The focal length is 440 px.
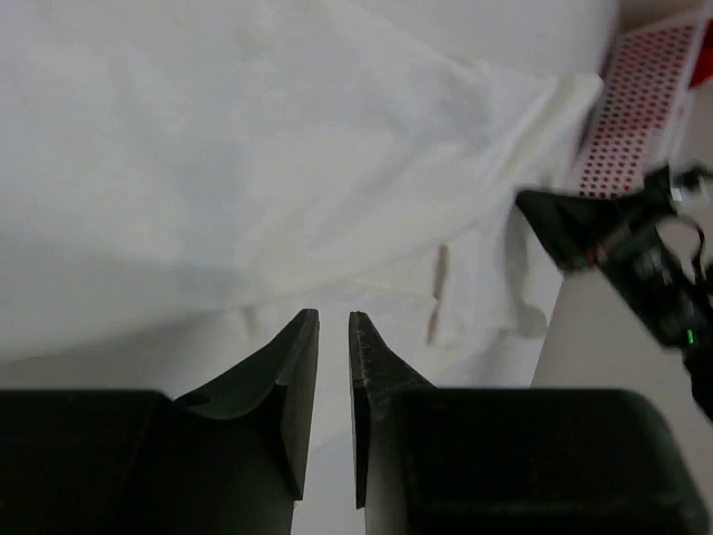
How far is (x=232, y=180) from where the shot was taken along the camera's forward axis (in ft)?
0.569

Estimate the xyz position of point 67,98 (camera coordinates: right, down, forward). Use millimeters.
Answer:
(-80, -49, 123)

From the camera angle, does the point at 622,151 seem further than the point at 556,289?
No

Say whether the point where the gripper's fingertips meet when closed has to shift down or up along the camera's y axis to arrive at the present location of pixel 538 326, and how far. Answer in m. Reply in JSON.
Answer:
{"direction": "down", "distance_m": 0.070}

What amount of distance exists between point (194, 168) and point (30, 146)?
5.1cm

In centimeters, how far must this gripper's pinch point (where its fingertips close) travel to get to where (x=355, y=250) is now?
10.4

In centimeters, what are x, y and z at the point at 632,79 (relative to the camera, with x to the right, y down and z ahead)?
(38.4, -26.0, 58.5)

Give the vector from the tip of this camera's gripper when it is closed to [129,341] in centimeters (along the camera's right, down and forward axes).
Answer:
(-7.3, 0.8, 0.7)

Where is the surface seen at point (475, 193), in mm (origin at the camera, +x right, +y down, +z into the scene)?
(107, -66, 367)

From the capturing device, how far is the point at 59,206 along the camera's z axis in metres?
0.129

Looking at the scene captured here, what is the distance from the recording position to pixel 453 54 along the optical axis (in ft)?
0.928

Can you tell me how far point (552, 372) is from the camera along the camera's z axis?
2.530 feet

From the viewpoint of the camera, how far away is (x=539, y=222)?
43.7 centimetres

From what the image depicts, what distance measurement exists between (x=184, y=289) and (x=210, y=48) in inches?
3.47

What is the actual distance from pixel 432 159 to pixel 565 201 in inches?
7.89

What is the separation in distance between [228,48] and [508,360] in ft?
1.788

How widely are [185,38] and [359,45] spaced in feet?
0.310

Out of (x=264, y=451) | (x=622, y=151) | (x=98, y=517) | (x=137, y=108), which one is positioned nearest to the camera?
(x=98, y=517)

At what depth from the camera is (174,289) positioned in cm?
16.5

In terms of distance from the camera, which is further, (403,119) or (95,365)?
(403,119)

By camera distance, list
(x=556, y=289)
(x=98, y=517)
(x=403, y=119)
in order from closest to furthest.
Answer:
1. (x=98, y=517)
2. (x=403, y=119)
3. (x=556, y=289)

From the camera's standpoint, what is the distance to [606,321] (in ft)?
2.410

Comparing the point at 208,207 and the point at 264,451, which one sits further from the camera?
the point at 208,207

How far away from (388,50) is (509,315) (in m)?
0.398

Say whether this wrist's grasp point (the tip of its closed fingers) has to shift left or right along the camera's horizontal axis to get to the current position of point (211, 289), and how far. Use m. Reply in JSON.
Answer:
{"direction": "left", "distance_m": 0.051}

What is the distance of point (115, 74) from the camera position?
13.1 cm

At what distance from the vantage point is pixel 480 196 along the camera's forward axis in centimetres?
37.8
